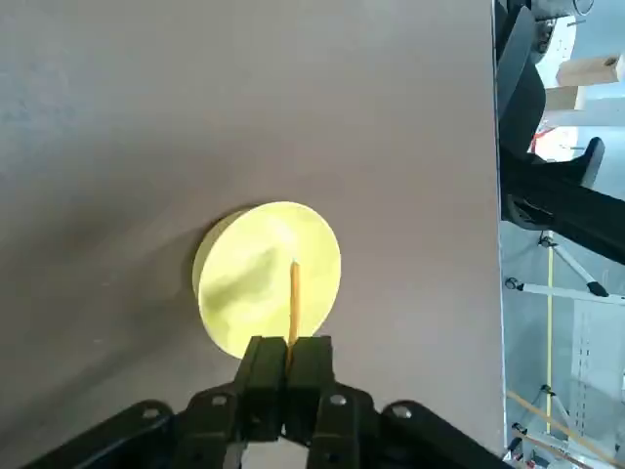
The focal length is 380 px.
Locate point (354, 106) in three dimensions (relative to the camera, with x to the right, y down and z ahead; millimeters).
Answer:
(35, -119, 341)

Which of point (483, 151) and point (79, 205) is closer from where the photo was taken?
point (79, 205)

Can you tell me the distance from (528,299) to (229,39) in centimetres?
267.2

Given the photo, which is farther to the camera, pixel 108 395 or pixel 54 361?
pixel 108 395

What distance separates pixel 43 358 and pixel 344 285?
0.248 m

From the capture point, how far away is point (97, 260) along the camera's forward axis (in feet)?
0.787

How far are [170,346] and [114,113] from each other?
16.6cm

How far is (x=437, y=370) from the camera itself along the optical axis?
1.727 ft

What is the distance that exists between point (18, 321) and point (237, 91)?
8.02 inches

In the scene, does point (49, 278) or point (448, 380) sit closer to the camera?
point (49, 278)

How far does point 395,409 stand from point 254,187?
22.6 cm

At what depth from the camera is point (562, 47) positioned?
1.831 meters

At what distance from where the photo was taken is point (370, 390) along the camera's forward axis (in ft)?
1.444

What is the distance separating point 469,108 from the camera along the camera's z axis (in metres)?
0.448

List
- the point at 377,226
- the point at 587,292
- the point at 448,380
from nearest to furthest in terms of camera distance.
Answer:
the point at 377,226 < the point at 448,380 < the point at 587,292

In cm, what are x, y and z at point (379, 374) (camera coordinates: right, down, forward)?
(7.5, 16.1, 44.5)

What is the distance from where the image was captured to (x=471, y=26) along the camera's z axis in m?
0.419

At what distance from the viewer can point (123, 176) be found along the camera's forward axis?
24.0 cm

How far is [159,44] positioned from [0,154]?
111 mm

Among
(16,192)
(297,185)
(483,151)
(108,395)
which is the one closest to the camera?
(16,192)

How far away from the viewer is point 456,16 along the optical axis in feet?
1.316

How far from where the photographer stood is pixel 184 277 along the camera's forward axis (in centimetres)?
27.7

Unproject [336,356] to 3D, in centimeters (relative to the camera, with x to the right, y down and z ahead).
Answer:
(2.2, 12.3, 39.3)
